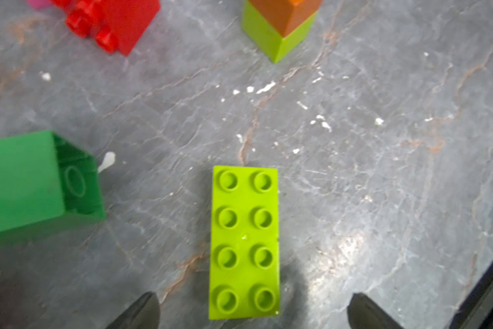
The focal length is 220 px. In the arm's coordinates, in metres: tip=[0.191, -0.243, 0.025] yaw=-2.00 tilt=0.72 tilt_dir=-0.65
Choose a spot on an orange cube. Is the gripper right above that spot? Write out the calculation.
Orange cube: pixel (285, 2)
Where the gripper would land: (254, 311)
Error right in the picture ≈ 0.012 m
Error up in the picture ≈ 0.133 m
Picture right, in the arm's axes = (cos(yaw), sin(yaw)) = (cos(-2.00), sin(-2.00)) = (-0.416, -0.909)
Picture up, in the arm's axes = (-sin(yaw), cos(yaw)) = (0.909, -0.416)
Move = error right × picture right + error up × picture up = 0.012 × (-0.416, -0.909) + 0.133 × (0.909, -0.416) = (0.116, -0.066) m
New position = tip + move = (0.191, -0.243) + (0.116, -0.066) = (0.307, -0.309) m
Distance to move = √(0.116² + (-0.066)²) = 0.133 m
Lined up (within 0.02 m)? 0.133 ≥ 0.02, so no
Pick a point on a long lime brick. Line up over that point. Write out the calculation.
Long lime brick: pixel (244, 242)
Where the gripper would land: (254, 311)
Error right in the picture ≈ -0.005 m
Error up in the picture ≈ 0.027 m
Picture right, in the arm's axes = (cos(yaw), sin(yaw)) = (cos(-2.00), sin(-2.00)) = (-0.416, -0.909)
Picture up, in the arm's axes = (-sin(yaw), cos(yaw)) = (0.909, -0.416)
Move = error right × picture right + error up × picture up = -0.005 × (-0.416, -0.909) + 0.027 × (0.909, -0.416) = (0.027, -0.007) m
New position = tip + move = (0.191, -0.243) + (0.027, -0.007) = (0.218, -0.250) m
Distance to move = √(0.027² + (-0.007)²) = 0.028 m
Lined up to begin with (within 0.02 m)? 0.028 ≥ 0.02, so no
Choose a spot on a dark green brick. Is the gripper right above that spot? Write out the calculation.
Dark green brick: pixel (11, 186)
Where the gripper would land: (254, 311)
Error right in the picture ≈ -0.090 m
Error up in the picture ≈ 0.046 m
Picture right, in the arm's axes = (cos(yaw), sin(yaw)) = (cos(-2.00), sin(-2.00)) = (-0.416, -0.909)
Picture up, in the arm's axes = (-sin(yaw), cos(yaw)) = (0.909, -0.416)
Move = error right × picture right + error up × picture up = -0.090 × (-0.416, -0.909) + 0.046 × (0.909, -0.416) = (0.079, 0.063) m
New position = tip + move = (0.191, -0.243) + (0.079, 0.063) = (0.270, -0.180) m
Distance to move = √(0.079² + 0.063²) = 0.101 m
Lined up (within 0.02 m)? 0.101 ≥ 0.02, so no
